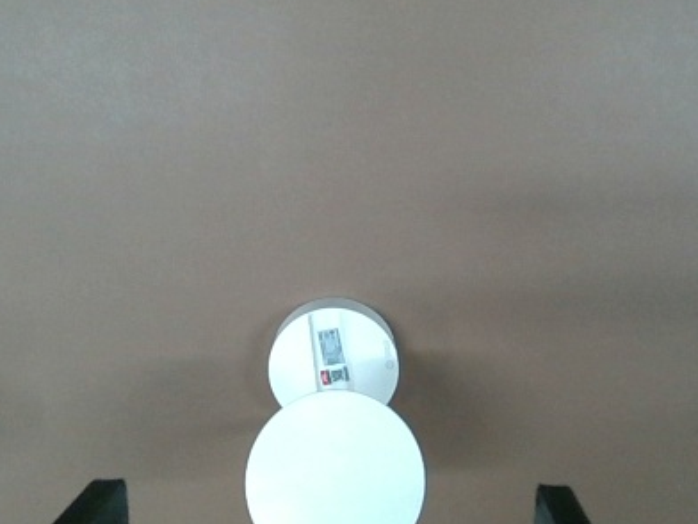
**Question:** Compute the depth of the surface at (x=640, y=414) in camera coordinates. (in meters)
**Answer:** about 0.669 m

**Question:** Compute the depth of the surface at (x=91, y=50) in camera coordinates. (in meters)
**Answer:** about 0.598 m

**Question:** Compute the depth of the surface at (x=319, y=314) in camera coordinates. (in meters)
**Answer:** about 0.621 m

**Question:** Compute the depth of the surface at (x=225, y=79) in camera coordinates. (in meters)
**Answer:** about 0.604 m

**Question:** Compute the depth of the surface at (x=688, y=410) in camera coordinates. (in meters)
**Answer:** about 0.669 m

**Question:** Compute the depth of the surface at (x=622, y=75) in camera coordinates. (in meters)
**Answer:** about 0.605 m

